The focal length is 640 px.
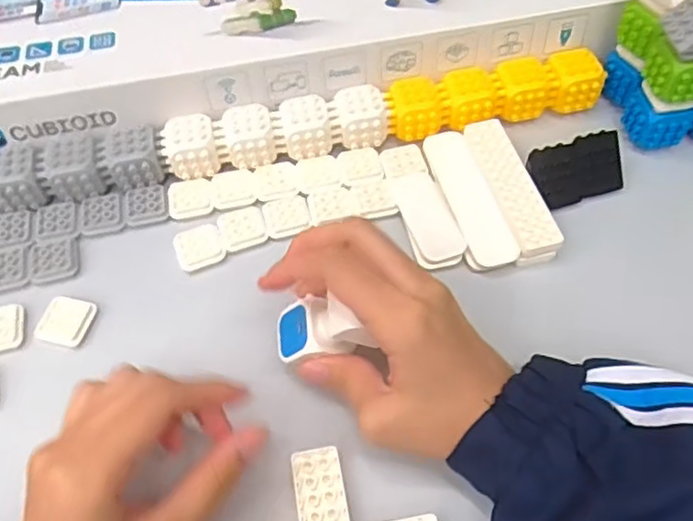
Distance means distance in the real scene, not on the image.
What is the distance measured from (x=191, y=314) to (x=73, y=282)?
0.077 meters

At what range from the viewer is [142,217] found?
1.329 feet

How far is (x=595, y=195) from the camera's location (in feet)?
1.321

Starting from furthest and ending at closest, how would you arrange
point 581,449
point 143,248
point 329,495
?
point 143,248 → point 329,495 → point 581,449

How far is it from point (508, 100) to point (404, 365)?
0.729ft

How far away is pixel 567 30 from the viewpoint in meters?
0.431

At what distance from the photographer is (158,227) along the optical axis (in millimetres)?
403

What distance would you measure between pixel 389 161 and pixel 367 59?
0.221 feet

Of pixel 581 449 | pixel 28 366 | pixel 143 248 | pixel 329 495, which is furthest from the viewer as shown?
pixel 143 248

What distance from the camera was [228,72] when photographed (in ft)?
1.319

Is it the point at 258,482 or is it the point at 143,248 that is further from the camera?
the point at 143,248

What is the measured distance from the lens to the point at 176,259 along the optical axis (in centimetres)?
38.9

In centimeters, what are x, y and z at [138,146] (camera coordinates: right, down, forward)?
(-12.9, -7.1, 40.0)

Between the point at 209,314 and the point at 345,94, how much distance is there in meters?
0.166

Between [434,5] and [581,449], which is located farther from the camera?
[434,5]

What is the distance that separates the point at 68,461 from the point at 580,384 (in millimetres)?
231

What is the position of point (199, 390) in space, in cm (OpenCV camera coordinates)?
(-6.4, 5.6, 27.8)

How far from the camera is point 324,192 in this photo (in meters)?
0.410

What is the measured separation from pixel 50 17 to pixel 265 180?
184 millimetres

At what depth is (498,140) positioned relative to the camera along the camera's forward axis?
0.411 meters

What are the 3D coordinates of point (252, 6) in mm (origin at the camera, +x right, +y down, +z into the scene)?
(-63, -171, 434)

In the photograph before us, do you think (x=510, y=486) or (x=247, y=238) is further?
(x=247, y=238)

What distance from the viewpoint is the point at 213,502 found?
0.272 m
